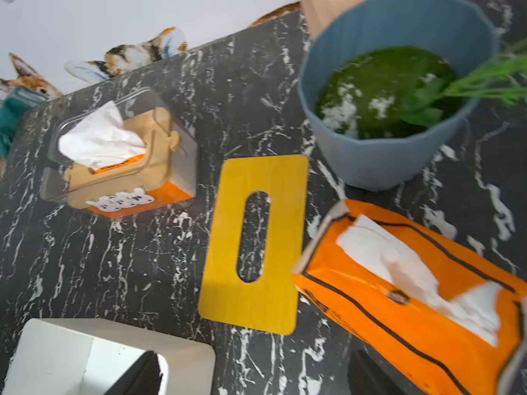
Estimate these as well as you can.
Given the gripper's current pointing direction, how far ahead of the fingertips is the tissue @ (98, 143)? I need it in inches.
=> 10 inches
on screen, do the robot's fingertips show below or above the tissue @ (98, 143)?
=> Below
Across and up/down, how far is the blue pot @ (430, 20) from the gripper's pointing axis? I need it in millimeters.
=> Right by 147 millimeters, up by 130 millimeters
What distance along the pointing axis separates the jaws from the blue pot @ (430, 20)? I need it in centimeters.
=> 20 centimeters
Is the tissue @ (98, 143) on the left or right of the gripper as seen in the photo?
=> Left
